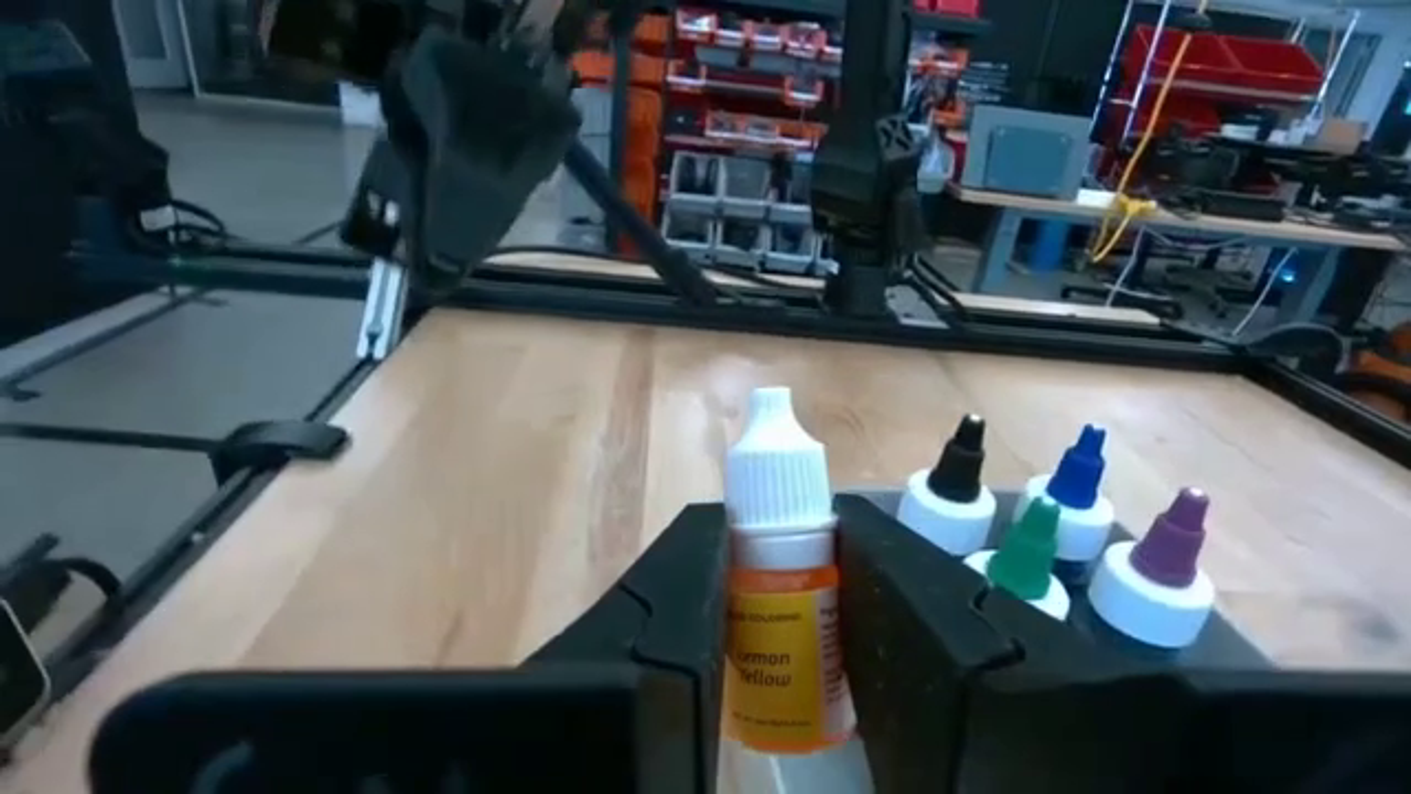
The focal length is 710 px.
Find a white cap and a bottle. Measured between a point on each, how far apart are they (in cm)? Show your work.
White cap: pixel (777, 459), depth ≈ 10.0 cm
Bottle: pixel (785, 682), depth ≈ 9.7 cm
Offset across the image ≈ 3.0 cm
Depth offset = 10.0 − 9.7 = 0.3 cm
Distance = √(offset across the image² + depth offset²) = √(3.0² + 0.3²) = 3.0 cm
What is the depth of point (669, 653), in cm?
6.0
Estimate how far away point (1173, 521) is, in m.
0.180
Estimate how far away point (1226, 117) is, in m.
3.789
